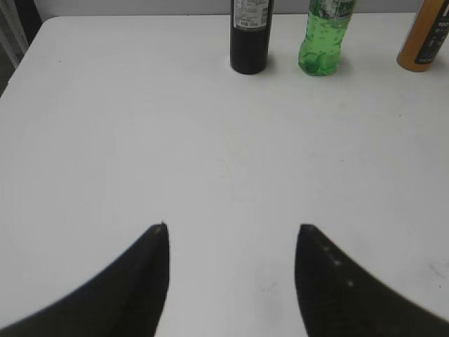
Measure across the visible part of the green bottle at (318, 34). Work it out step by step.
Real span ~ 5.3 cm
Edges: (305, 32), (342, 39)
Span in the image = sqrt((342 - 305)**2 + (39 - 32)**2) = 38 px
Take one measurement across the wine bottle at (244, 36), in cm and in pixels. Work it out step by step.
Real span ~ 5.7 cm
Edges: (230, 36), (269, 37)
Span in the image = sqrt((269 - 230)**2 + (37 - 36)**2) = 39 px
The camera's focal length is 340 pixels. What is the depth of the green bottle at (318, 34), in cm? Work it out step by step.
Distance = focal length * real span / span in the image = 340 * 5.3 / 38 = 47.4 cm
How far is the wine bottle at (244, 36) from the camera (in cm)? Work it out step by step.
Distance = focal length * real span / span in the image = 340 * 5.7 / 39 = 49.7 cm
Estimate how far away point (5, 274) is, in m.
0.33
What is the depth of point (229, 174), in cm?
40.9
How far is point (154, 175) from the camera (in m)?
0.41
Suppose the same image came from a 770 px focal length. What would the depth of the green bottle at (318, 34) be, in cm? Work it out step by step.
Distance = focal length * real span / span in the image = 770 * 5.3 / 38 = 107.4 cm
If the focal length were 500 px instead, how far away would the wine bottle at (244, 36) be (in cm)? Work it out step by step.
Distance = focal length * real span / span in the image = 500 * 5.7 / 39 = 73.1 cm
